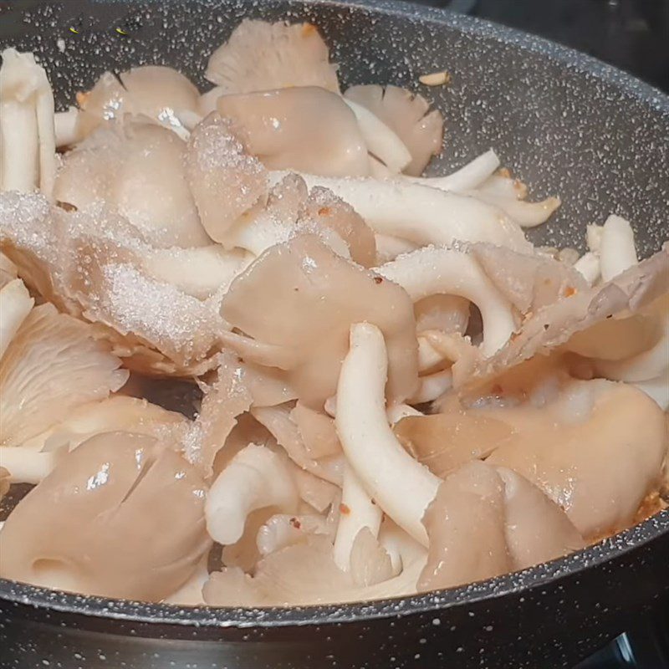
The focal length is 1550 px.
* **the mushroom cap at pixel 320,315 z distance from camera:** 427 millimetres
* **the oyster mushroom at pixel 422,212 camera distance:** 498 millimetres
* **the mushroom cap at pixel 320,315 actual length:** 54 millimetres
